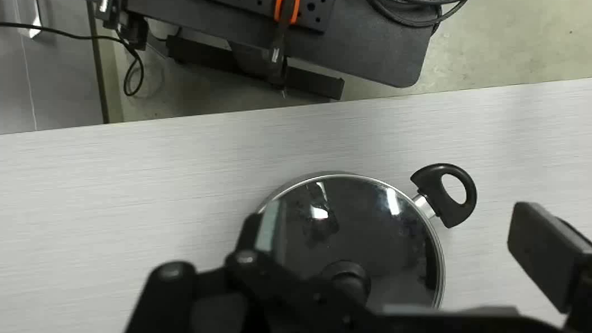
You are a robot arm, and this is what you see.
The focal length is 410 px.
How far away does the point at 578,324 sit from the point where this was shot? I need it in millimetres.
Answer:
82
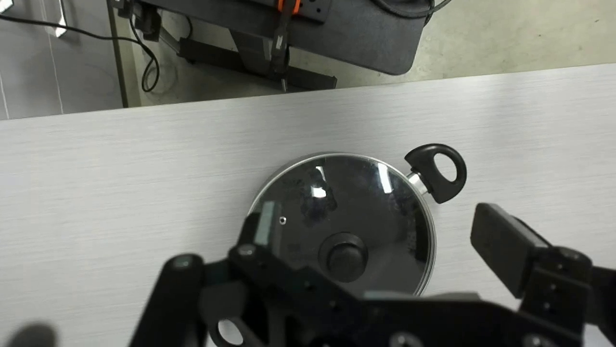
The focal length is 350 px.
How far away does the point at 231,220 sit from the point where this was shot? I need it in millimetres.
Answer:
546
